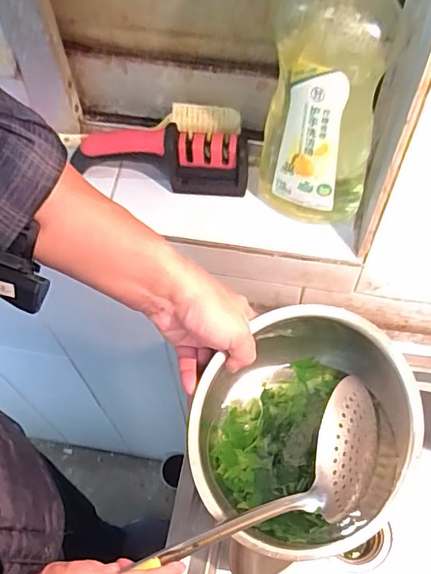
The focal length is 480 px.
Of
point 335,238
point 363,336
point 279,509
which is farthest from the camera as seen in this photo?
point 335,238

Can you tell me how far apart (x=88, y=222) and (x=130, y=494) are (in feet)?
3.510

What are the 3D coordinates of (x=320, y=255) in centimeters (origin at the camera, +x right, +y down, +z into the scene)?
(12.0, -2.2, 57.4)

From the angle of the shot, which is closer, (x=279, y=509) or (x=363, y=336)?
(x=279, y=509)

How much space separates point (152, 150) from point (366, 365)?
0.329 metres

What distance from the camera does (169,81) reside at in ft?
2.098

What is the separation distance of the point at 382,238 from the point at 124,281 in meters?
0.280

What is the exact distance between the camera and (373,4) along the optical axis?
0.440 metres

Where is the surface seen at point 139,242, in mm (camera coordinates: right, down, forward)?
(-57, -24, 405)

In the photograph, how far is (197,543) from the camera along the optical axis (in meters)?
0.395

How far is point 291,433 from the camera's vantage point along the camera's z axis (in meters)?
0.517

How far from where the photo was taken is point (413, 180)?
483 millimetres

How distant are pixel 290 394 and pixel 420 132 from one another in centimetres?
27.2

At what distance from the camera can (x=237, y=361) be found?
0.443m

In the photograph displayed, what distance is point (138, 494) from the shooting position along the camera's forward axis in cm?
125.6

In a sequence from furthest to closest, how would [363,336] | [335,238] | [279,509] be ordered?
[335,238]
[363,336]
[279,509]

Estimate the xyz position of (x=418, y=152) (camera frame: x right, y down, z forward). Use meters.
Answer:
(0.175, -0.100, 0.461)

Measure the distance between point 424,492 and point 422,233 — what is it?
0.405 metres

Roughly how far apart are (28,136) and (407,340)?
0.477 m

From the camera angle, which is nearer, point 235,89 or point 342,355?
point 342,355

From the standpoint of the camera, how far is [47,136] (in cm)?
39.0

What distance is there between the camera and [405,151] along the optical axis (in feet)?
1.500

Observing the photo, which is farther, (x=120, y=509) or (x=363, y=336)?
(x=120, y=509)
